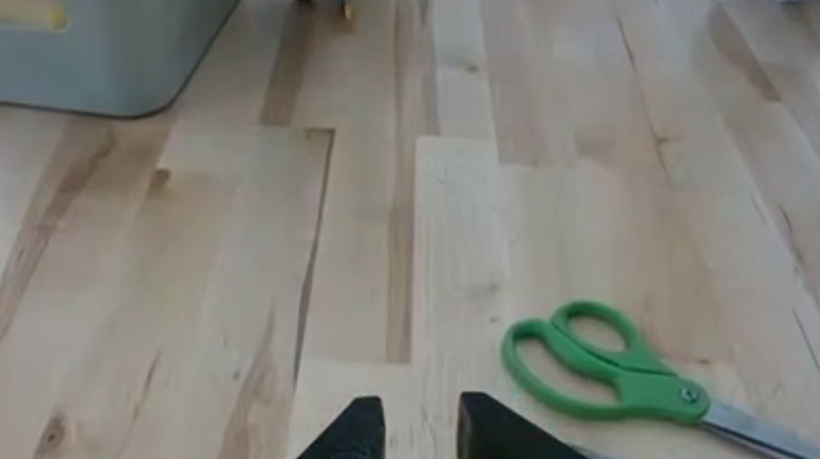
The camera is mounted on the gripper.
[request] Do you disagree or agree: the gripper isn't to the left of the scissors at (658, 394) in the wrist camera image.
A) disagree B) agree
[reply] A)
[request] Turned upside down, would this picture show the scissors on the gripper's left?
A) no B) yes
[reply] B)
